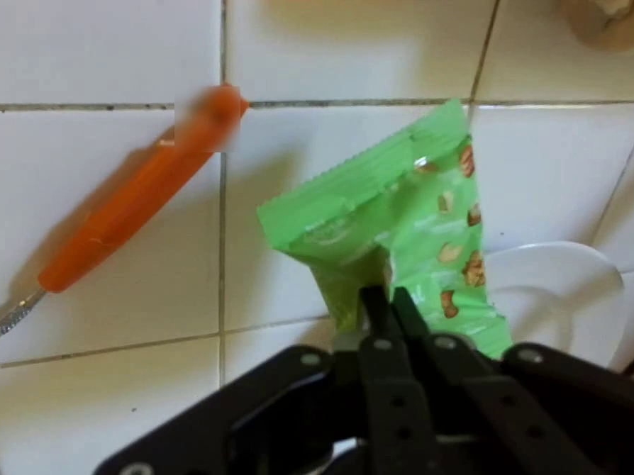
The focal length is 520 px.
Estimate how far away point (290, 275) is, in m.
0.249
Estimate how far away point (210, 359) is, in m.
0.262
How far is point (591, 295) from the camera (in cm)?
30.3
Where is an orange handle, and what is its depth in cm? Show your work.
Location: (179, 157)
Opposite edges: (48, 291), (239, 94)
Apparent size = sqrt((239 - 48)**2 + (291 - 94)**2) = 274 px
True size ~ 10.4 cm
Distance from the camera = focal length * true size / apparent size = 520 * 10.4 / 274 = 19.7 cm
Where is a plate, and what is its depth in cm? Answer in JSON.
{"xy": [554, 281], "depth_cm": 28.6}
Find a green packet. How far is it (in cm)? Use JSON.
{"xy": [378, 222], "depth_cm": 15.1}
